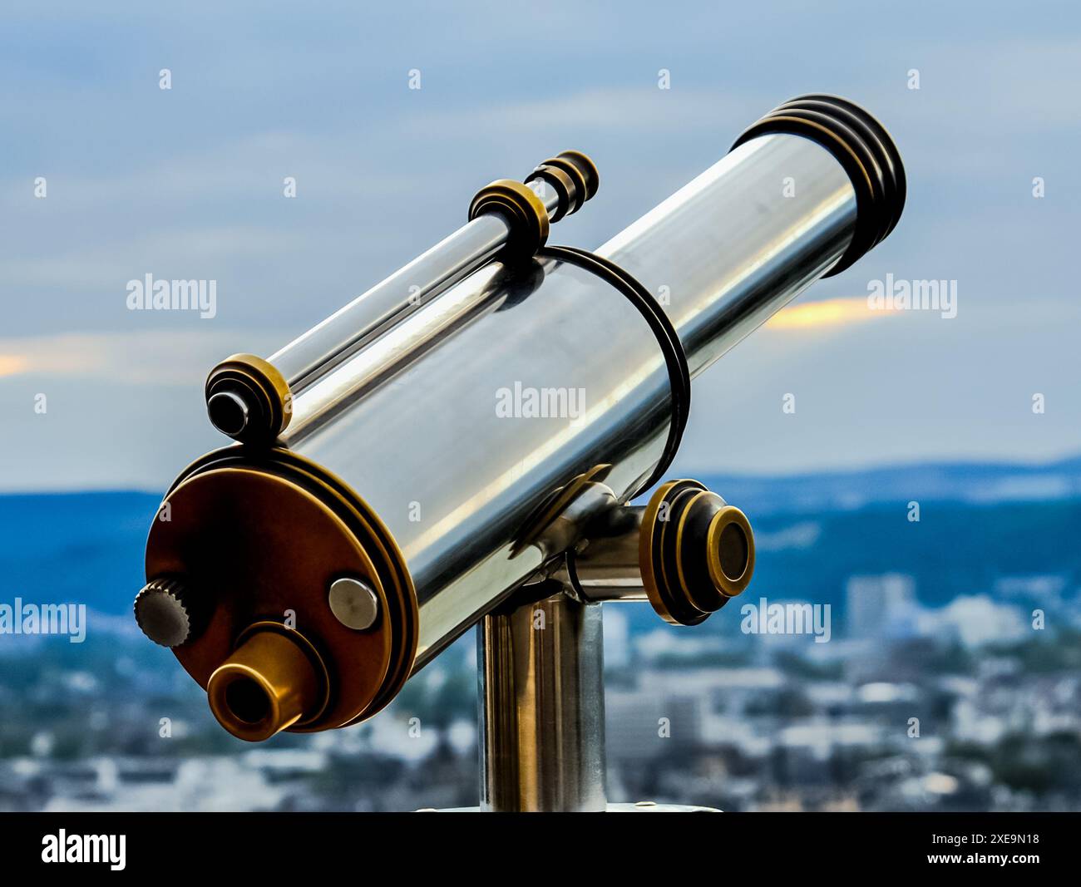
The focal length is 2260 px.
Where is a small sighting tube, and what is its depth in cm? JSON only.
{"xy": [397, 298], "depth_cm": 148.4}
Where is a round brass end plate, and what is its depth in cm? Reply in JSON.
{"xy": [271, 577], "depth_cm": 132.8}
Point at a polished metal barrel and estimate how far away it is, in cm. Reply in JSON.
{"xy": [492, 426], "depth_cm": 143.8}
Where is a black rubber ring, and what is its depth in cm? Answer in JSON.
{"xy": [660, 335], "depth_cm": 162.5}
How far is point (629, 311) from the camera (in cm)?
161.1
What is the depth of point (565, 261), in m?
1.632
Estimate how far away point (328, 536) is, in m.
1.307
